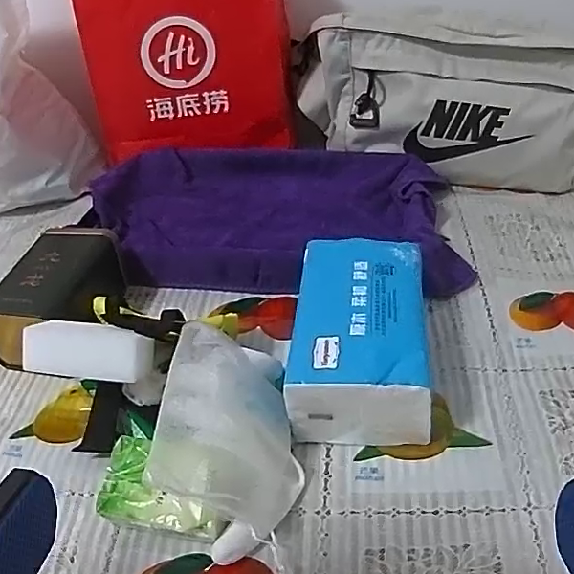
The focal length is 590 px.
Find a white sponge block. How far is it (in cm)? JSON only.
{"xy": [90, 350], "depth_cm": 36.0}
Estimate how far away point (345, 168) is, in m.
0.638
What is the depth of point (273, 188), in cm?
63.9
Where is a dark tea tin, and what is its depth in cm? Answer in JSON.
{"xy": [42, 288], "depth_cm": 42.5}
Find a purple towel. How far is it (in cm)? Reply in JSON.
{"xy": [267, 211], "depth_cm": 60.6}
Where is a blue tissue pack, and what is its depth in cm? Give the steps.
Pixel: (360, 341)
Opposite edges: (291, 342), (429, 345)
Apparent span = sqrt((429 - 291)**2 + (345 - 342)**2) = 138 px
Actual span ~ 8.6 cm
Distance = focal length * actual span / apparent span = 590 * 8.6 / 138 = 36.8 cm
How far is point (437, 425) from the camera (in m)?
0.381
